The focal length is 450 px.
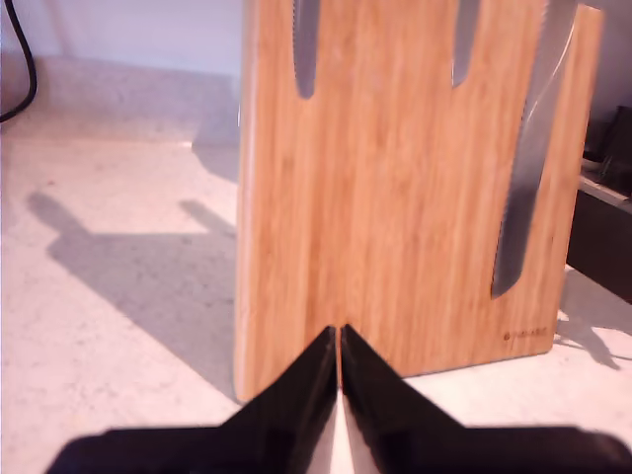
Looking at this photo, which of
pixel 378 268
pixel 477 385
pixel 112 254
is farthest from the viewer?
pixel 112 254

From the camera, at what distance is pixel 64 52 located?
1.825ft

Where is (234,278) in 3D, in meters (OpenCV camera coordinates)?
(-0.083, 0.029, 0.396)

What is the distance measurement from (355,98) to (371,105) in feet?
0.04

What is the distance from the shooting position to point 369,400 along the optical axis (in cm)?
8.8

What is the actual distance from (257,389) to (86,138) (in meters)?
0.49

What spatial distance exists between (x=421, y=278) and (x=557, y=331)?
0.664 ft

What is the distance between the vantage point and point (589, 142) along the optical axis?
3.780 ft

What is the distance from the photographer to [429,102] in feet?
0.96

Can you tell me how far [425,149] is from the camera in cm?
30.0

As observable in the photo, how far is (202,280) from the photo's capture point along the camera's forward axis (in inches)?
15.09

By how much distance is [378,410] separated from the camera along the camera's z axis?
8.4 cm

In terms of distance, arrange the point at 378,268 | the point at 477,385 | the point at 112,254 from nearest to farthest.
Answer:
1. the point at 378,268
2. the point at 477,385
3. the point at 112,254

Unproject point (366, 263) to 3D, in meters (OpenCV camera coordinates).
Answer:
(0.026, 0.012, 0.300)

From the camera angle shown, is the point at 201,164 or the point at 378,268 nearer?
the point at 378,268

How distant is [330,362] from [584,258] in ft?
3.51

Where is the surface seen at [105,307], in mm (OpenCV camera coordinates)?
(-164, 45, 330)

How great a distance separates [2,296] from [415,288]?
11.56 inches

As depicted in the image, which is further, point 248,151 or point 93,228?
point 93,228

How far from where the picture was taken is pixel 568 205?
0.37 m

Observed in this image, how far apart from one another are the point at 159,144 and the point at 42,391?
462 mm

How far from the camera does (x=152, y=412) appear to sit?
26.2 centimetres
